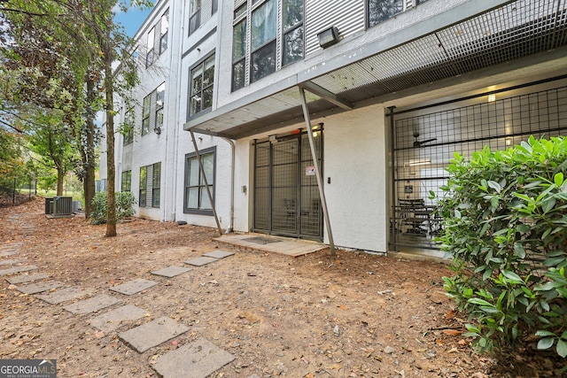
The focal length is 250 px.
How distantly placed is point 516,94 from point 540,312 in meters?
4.44

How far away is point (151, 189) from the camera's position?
11031mm

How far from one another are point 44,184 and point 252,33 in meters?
24.4

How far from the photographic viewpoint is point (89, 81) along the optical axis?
31.9 feet

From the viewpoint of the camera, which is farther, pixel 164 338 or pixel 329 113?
pixel 329 113

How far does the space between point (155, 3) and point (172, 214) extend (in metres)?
10.1

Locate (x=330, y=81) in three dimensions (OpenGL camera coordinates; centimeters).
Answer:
(75, 170, -391)

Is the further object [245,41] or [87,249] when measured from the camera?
[245,41]

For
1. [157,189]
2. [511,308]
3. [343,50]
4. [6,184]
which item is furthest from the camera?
[6,184]

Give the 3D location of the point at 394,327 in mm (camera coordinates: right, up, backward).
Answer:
(960, -1200, -2135)

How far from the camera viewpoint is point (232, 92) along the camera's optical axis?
280 inches

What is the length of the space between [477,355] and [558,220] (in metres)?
1.07

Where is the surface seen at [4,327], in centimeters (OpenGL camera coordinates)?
(-259, -129, -230)

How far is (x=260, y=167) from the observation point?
6.82 m

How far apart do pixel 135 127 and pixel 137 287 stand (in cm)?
1141

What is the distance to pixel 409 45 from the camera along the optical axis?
9.82 ft

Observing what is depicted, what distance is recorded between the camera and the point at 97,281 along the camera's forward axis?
3.48 meters

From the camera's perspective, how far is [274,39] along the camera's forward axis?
6.03 metres

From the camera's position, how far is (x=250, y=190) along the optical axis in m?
6.83

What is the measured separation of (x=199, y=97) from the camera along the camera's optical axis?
8.70 m

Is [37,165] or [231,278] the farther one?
[37,165]

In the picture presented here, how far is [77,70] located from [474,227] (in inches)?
298

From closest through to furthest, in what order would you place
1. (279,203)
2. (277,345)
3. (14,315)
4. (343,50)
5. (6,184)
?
1. (277,345)
2. (14,315)
3. (343,50)
4. (279,203)
5. (6,184)
